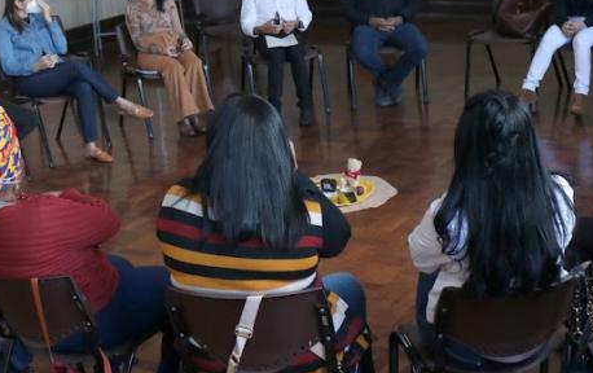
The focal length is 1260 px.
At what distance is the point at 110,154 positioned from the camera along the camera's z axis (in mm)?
7455

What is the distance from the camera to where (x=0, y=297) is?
3.68 meters

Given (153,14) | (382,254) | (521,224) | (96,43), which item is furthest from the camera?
(96,43)

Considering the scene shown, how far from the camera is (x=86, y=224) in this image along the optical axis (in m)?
3.69

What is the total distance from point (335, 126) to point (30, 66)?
1848mm

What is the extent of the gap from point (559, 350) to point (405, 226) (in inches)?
64.0

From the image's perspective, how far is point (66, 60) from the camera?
744 cm

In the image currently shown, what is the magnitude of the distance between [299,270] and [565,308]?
2.34 ft

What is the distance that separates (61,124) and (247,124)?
469 cm

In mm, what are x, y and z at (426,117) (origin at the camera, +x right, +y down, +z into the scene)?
(793, -422, 7690)

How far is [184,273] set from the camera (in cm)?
339

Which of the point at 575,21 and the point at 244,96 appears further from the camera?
the point at 575,21

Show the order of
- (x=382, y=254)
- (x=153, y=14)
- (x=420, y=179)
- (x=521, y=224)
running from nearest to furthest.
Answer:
(x=521, y=224) → (x=382, y=254) → (x=420, y=179) → (x=153, y=14)

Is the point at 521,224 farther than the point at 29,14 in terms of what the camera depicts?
No

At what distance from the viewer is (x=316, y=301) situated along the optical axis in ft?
10.8

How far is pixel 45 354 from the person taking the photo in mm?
3824

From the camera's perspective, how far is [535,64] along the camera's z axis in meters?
7.64

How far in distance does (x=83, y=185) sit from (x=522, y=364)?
3.81 metres

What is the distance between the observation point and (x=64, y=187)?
6.84m

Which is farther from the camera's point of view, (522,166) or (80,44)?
(80,44)

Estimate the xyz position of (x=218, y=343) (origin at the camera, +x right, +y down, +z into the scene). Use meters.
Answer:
(-0.21, 0.42, 3.39)

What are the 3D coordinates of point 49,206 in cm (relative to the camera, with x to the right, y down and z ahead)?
(-71, 6, 365)

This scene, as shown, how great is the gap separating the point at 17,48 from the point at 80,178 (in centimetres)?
93
